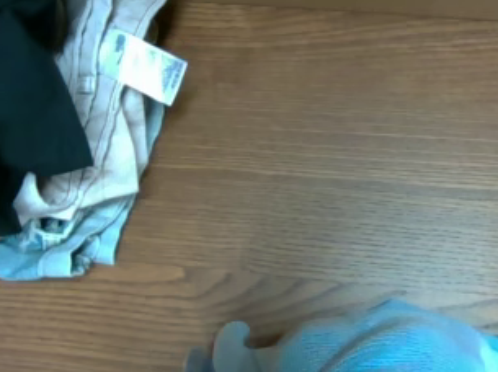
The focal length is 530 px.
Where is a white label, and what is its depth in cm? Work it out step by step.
Pixel: (144, 67)
Edges: (102, 47), (180, 84)
Apparent size = √((180 - 102)² + (84 - 47)²) = 86 px
Physical size ≈ 6.6 cm
Distance = focal length × physical size / apparent size = 530 × 6.6 / 86 = 40.7 cm
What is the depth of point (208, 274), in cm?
45.2
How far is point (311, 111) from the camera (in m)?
0.478
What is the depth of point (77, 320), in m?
0.448
